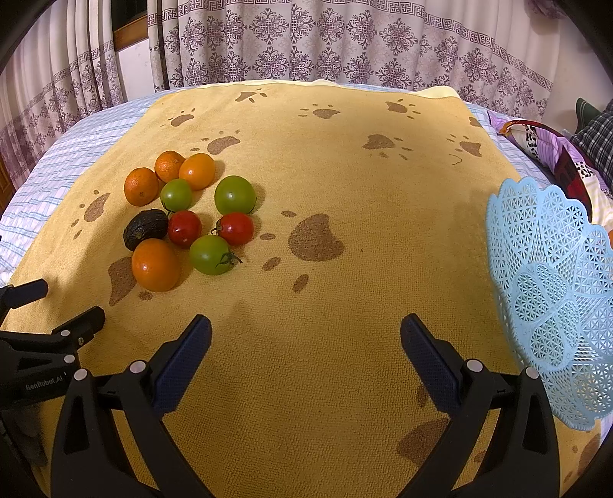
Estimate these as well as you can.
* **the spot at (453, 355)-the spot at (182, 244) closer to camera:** spot at (453, 355)
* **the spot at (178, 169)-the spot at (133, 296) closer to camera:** spot at (133, 296)
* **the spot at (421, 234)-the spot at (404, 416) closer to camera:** spot at (404, 416)
